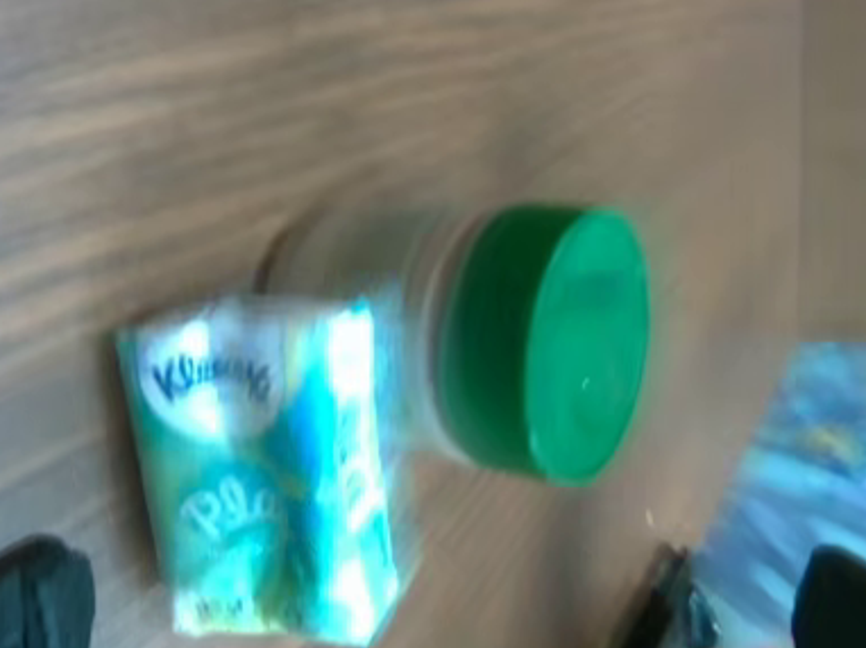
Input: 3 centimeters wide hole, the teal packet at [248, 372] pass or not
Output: Nope.
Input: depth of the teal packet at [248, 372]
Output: 14.9 centimeters.
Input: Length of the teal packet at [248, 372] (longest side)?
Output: 7.6 centimeters.
